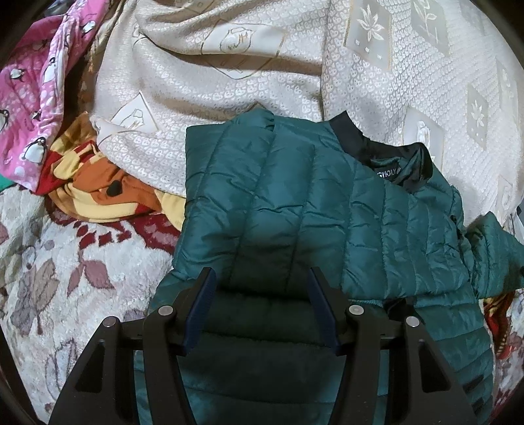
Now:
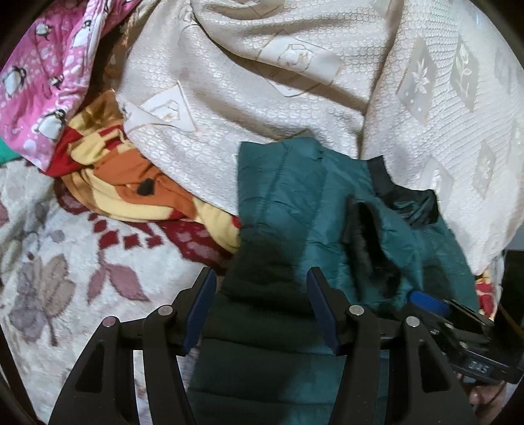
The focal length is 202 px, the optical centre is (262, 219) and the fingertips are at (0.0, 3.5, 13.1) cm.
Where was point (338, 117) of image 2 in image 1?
[292, 85]
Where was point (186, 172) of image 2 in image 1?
[143, 167]
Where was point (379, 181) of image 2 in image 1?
[346, 138]
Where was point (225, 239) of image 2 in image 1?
[181, 222]
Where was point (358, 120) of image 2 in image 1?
[314, 83]
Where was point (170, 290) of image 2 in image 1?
[130, 277]
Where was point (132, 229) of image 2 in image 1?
[107, 228]
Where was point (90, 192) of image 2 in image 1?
[72, 202]
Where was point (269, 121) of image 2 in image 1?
[216, 104]
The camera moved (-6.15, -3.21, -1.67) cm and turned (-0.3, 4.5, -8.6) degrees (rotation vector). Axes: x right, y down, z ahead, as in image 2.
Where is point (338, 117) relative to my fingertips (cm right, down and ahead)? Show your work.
In image 1: (292, 85)
Lens distortion: too large to triangulate
Estimated depth ≈ 25.6 cm
Right of the camera ≈ 11.3 cm
Down from the camera ≈ -15.0 cm
Offset = (right, down, depth) − fingertips = (11.3, -15.0, 25.6) − (0.0, 3.5, 13.1) = (11.3, -18.5, 12.5) cm
Would the fingertips close on that exact spot? no
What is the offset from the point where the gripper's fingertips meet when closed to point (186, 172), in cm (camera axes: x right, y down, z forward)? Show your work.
In image 1: (143, 167)
Lens distortion: too large to triangulate
Estimated depth ≈ 21.3 cm
Right of the camera ≈ -8.6 cm
Down from the camera ≈ -5.4 cm
Offset = (right, down, depth) − fingertips = (-8.6, -5.4, 21.3) − (0.0, 3.5, 13.1) = (-8.6, -8.9, 8.2) cm
Would the fingertips close on that exact spot? no
